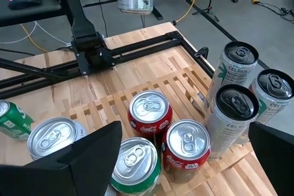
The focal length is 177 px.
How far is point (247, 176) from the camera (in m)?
0.47
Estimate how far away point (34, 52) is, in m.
1.90
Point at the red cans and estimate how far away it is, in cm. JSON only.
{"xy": [151, 113], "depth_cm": 23.9}
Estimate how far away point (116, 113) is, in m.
0.38
